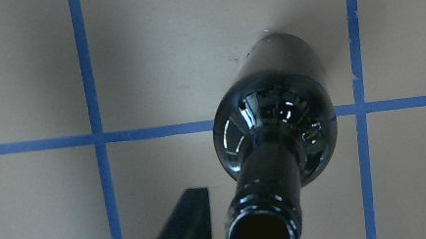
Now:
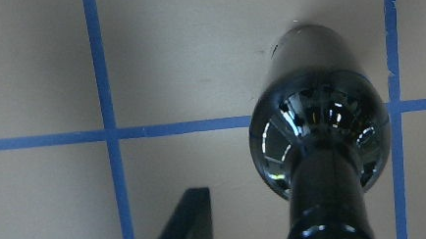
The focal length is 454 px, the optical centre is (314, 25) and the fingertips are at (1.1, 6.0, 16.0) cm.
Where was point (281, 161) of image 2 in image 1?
[236, 152]
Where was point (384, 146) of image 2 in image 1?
[329, 139]
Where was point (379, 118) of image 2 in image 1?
[326, 115]
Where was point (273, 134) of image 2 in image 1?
[232, 130]
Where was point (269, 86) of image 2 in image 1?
[231, 88]
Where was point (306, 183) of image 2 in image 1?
[252, 166]
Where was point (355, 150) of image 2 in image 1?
[300, 142]
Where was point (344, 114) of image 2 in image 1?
[293, 111]
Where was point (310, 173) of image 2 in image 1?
[256, 158]
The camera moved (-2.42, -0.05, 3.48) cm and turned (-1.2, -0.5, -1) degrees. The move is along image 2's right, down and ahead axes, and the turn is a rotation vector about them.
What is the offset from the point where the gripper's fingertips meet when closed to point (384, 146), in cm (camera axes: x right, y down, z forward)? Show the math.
Same point in image 1: (329, 139)
Lens distortion: small
Without the rotation = (329, 139) rotated by (1.2, 0.5, 1) degrees = (331, 129)
Parallax in x = 331 - 384 = -53 px
Pixels from centre = 331 - 314 = 17 px
Depth = (focal length * move right - pixels from centre * move ahead) / parallax = (454 * (-2.42) - 17 * 3.48) / (-53) = (-1098.68 - 59.16) / (-53) = -1157.84 / (-53) = 21.8 cm
Right of the camera = (x - centre x) * depth / focal length = (384 - 314) * 21.8 / 454 = 3.4 cm
Down from the camera = (y - centre y) * depth / focal length = (146 - 25) * 21.8 / 454 = 5.8 cm
From the fingertips = (right, down, depth) - fingertips = (3.4, 5.8, 21.8) - (1.1, 6.0, 16.0) = (2.3, -0.2, 5.8) cm
Between the fingers? no
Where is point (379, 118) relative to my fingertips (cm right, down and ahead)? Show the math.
Same point in image 1: (326, 115)
Lens distortion: small
Without the rotation = (326, 115) rotated by (1.2, 0.5, 1) degrees = (328, 105)
Parallax in x = 328 - 379 = -51 px
Pixels from centre = 328 - 314 = 14 px
Depth = (focal length * move right - pixels from centre * move ahead) / parallax = (454 * (-2.42) - 14 * 3.48) / (-51) = (-1098.68 - 48.72) / (-51) = -1147.4 / (-51) = 22.5 cm
Right of the camera = (x - centre x) * depth / focal length = (379 - 314) * 22.5 / 454 = 3.2 cm
Down from the camera = (y - centre y) * depth / focal length = (118 - 25) * 22.5 / 454 = 4.6 cm
From the fingertips = (right, down, depth) - fingertips = (3.2, 4.6, 22.5) - (1.1, 6.0, 16.0) = (2.1, -1.4, 6.5) cm
Between the fingers? no
